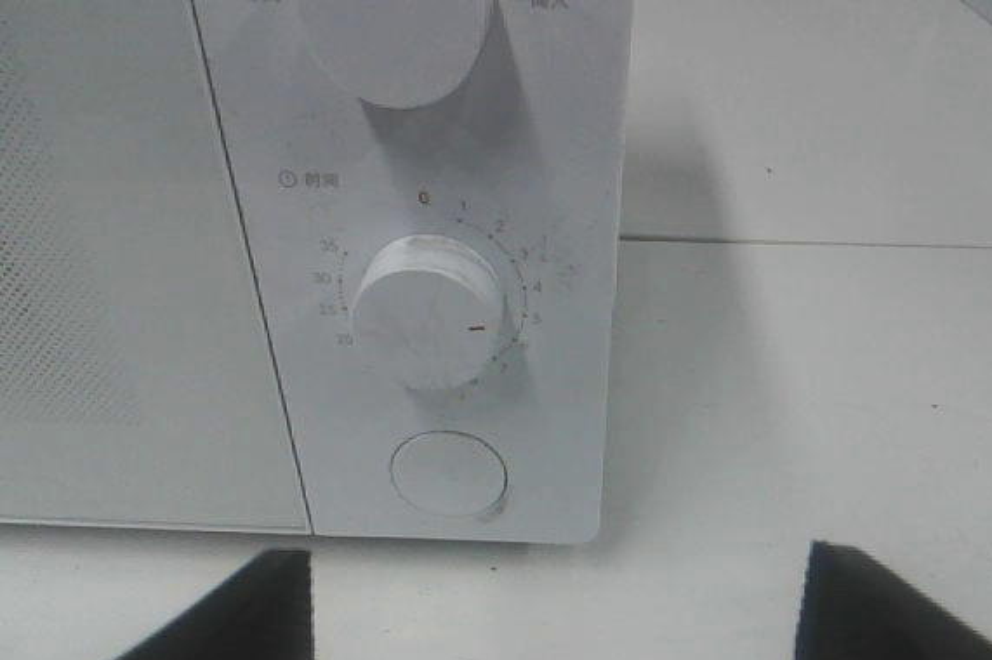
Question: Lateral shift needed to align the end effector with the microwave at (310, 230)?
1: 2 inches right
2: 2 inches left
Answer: 2: 2 inches left

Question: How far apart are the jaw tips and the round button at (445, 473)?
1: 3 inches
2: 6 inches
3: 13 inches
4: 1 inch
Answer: 2: 6 inches

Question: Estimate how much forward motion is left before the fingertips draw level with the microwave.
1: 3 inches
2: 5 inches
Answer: 2: 5 inches

